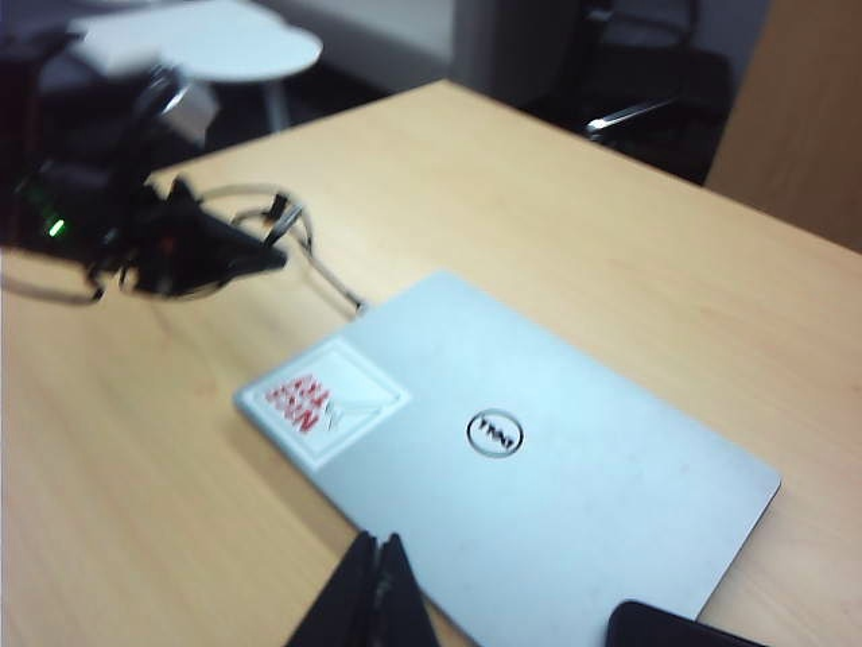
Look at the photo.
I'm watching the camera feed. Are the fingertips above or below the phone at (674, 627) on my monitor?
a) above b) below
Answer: a) above
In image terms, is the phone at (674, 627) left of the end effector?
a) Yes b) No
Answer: b) No
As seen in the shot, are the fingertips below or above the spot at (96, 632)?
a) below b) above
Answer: b) above
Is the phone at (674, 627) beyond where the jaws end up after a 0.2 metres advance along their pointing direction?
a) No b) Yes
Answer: a) No
